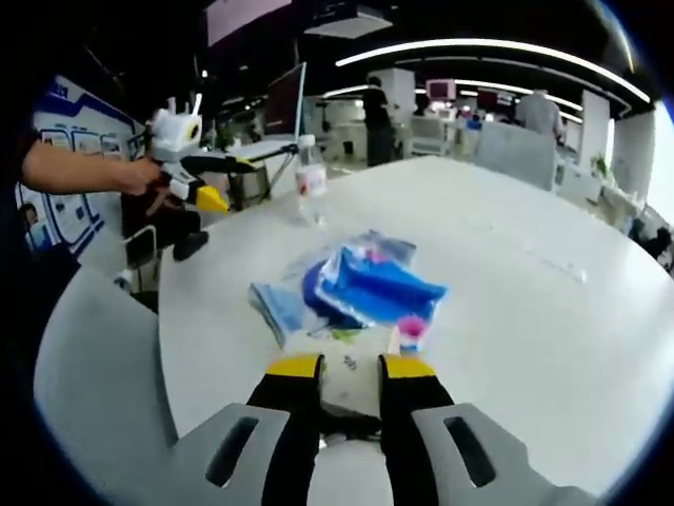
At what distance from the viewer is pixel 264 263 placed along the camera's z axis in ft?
1.163

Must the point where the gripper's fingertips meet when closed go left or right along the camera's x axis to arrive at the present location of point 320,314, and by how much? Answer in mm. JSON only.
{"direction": "left", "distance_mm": 43}

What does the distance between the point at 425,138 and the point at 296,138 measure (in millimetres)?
2496

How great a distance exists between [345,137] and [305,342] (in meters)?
4.968

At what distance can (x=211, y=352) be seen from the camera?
0.701 ft

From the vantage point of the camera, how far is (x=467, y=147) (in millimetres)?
4213

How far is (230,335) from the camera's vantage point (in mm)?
236

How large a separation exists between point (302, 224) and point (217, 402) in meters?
0.367

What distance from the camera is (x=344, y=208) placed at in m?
0.502

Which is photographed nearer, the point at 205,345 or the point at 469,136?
the point at 205,345

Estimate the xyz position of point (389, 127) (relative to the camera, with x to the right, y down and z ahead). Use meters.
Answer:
(0.663, -2.082, 3.115)

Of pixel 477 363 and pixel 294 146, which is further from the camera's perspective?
pixel 294 146

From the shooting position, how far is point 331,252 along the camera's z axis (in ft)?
1.145

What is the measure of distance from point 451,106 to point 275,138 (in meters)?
3.203

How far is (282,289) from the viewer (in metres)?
0.287

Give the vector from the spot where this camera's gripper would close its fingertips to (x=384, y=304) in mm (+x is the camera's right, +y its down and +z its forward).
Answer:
(28, -6, 102)

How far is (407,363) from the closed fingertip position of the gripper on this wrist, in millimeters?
37

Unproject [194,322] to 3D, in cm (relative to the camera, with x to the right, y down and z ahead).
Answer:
(-21.7, 9.2, 25.1)

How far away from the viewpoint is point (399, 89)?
3941 mm

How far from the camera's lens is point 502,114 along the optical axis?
204.5 centimetres

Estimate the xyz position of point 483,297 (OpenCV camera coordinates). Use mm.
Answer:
(180, 54, 253)

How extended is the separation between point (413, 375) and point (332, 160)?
485.2 cm

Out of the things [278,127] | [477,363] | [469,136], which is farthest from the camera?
[469,136]

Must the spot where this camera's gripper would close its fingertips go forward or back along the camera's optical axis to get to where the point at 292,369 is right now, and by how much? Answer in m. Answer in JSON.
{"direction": "back", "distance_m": 0.039}

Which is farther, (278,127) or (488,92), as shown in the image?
(488,92)

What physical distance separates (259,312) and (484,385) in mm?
274

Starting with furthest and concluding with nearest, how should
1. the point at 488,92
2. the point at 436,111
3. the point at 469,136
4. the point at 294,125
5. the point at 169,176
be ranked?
the point at 469,136, the point at 436,111, the point at 488,92, the point at 294,125, the point at 169,176
